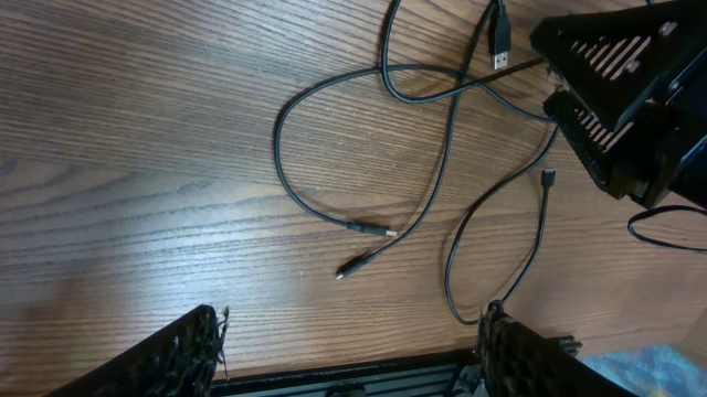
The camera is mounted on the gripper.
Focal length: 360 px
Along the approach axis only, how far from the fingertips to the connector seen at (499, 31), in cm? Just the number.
24.6
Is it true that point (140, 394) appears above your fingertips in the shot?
no
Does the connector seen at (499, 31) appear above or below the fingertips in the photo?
above
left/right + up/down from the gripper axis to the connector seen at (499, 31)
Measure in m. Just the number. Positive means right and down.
[0.117, -0.067]
